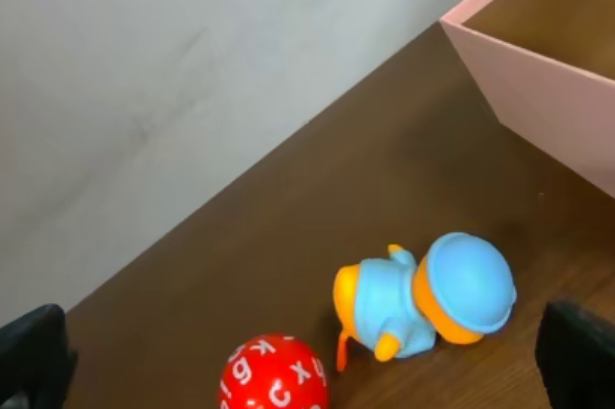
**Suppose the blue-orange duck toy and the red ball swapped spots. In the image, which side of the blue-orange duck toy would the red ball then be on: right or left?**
right

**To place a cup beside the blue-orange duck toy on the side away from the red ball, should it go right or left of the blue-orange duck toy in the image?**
right

